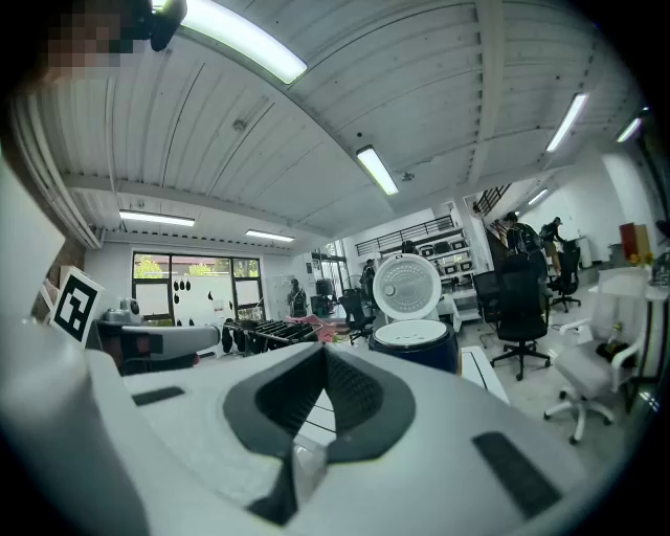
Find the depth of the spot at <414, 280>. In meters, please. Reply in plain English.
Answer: Along the camera's viewing axis, the spot at <414, 280> is 0.59 m out.
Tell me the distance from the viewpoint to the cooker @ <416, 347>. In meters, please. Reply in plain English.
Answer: From where the picture was taken, the cooker @ <416, 347> is about 0.35 m away.
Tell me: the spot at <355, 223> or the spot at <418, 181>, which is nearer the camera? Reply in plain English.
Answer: The spot at <355, 223> and the spot at <418, 181> differ in depth, and the closer of them is the spot at <418, 181>.
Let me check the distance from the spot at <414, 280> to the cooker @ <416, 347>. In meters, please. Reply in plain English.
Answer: The spot at <414, 280> and the cooker @ <416, 347> sit about 0.31 m from each other.
